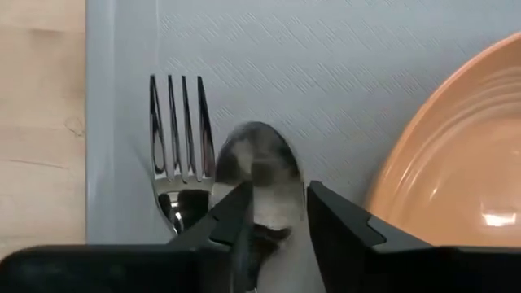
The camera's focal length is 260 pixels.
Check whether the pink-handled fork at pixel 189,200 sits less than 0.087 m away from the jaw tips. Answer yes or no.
yes
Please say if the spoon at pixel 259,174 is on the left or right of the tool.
I'm going with left.
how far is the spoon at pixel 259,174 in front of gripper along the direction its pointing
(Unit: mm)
Approximately 17 mm.
